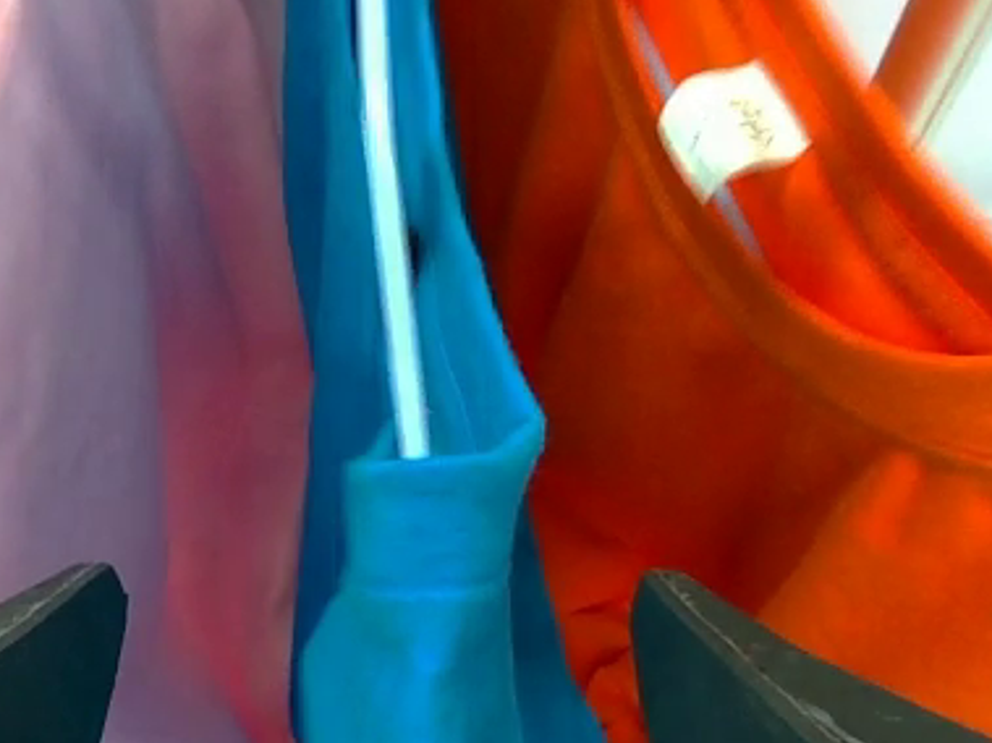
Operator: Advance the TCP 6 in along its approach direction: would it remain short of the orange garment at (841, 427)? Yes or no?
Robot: No.
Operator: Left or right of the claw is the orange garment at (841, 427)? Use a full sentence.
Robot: To line up with the orange garment at (841, 427), the gripper must shift right.
